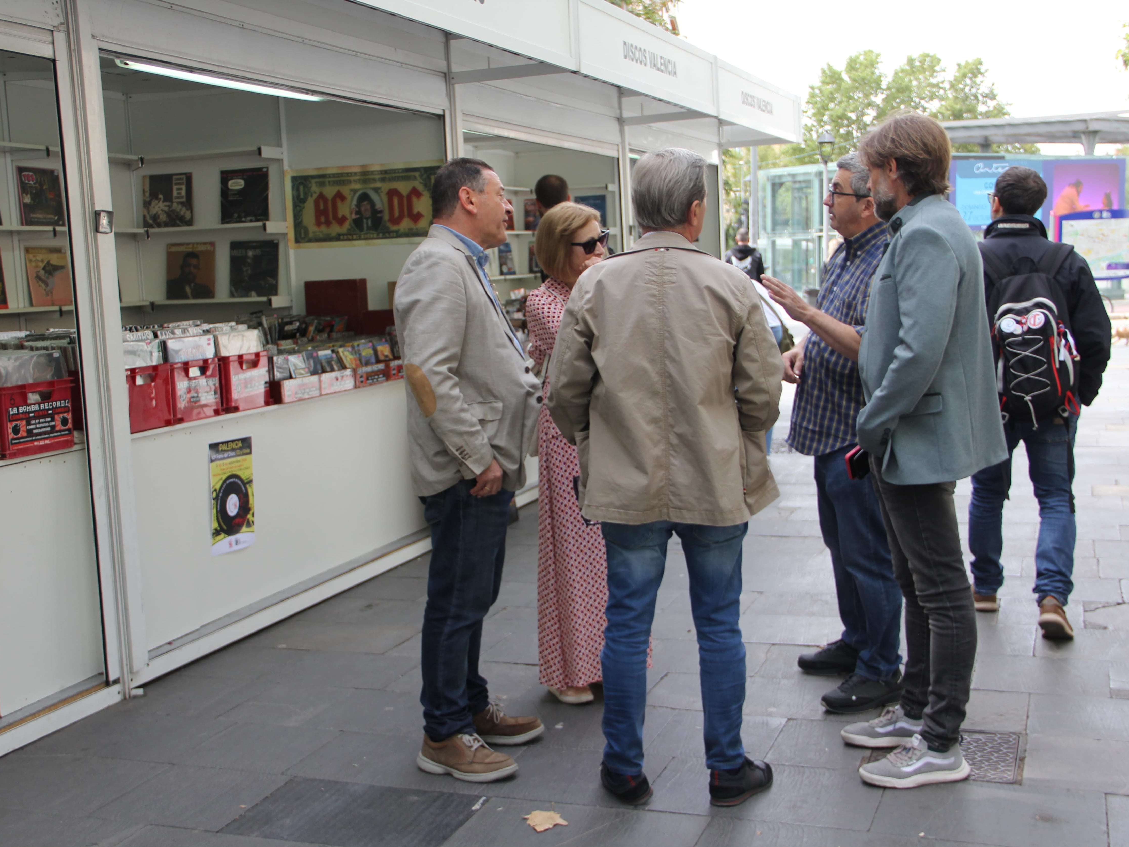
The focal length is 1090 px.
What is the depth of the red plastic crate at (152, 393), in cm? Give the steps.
Endpoints: (149, 365), (149, 429)
Actual size ≈ 24.9 cm
Apparent size = 429 - 365 = 64 px
Distance = focal length · actual size / apparent size = 1090 · 24.9 / 64 = 424.1 cm
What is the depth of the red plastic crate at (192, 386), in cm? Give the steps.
Endpoints: (191, 360), (197, 419)
Actual size ≈ 24.7 cm
Apparent size = √((197 - 191)² + (419 - 360)²) = 59 px
Distance = focal length · actual size / apparent size = 1090 · 24.7 / 59 = 456.3 cm
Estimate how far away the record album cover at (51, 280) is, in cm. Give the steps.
Endpoints: (48, 246), (48, 306)
Actual size ≈ 28.0 cm
Apparent size = 306 - 246 = 60 px
Distance = focal length · actual size / apparent size = 1090 · 28.0 / 60 = 508.7 cm
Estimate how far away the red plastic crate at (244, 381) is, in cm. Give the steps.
Endpoints: (242, 354), (247, 409)
Actual size ≈ 24.4 cm
Apparent size = √((247 - 242)² + (409 - 354)²) = 55 px
Distance = focal length · actual size / apparent size = 1090 · 24.4 / 55 = 483.6 cm
